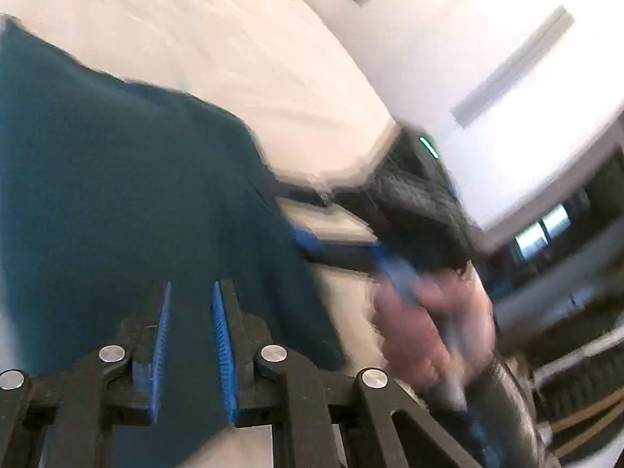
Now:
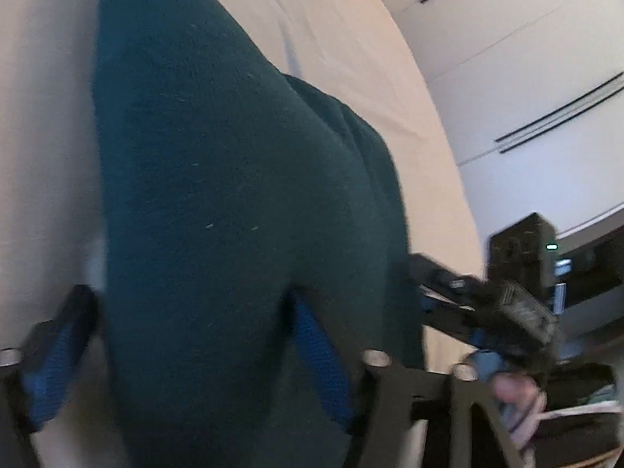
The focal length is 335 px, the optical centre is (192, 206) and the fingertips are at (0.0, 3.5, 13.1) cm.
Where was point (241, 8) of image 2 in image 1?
[131, 51]
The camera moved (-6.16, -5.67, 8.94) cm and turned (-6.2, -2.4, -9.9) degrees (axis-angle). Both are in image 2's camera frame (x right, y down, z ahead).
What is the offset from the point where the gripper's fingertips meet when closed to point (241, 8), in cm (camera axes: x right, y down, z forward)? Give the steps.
Same point in image 1: (131, 51)
Lens distortion: too large to triangulate
Estimated depth ≈ 25.7 cm
Right of the camera ≈ 4.3 cm
Down from the camera ≈ -17.4 cm
Offset = (right, down, depth) - fingertips = (4.3, -17.4, 25.7) - (0.0, 3.5, 13.1) = (4.3, -20.9, 12.6) cm
Between the fingers? no
